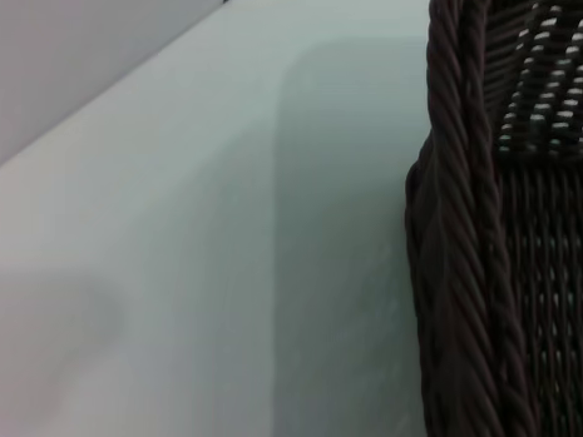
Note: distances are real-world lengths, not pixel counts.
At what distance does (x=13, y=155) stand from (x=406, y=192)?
0.15m

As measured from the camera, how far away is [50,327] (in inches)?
10.29

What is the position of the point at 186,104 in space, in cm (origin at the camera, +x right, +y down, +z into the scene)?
(-4.2, -4.6, 31.0)

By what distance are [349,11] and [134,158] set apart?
0.406 ft

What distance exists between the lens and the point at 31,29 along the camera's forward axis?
0.24 meters

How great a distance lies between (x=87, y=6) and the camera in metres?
0.26

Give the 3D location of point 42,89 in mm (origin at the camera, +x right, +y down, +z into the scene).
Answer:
(-87, -45, 271)

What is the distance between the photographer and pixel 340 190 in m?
0.30

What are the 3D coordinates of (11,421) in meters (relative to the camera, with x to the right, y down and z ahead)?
(-0.088, 0.064, 0.247)

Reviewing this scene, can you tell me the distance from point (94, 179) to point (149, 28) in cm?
6.4

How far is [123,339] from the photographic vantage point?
0.26 metres

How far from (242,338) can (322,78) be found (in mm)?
122

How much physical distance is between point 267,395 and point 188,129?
0.360 ft

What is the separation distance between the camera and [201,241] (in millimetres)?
285

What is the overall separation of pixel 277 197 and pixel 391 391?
8.6cm

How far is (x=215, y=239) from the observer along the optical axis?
0.29 metres

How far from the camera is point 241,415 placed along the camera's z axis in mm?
260

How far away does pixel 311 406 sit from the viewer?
0.27m
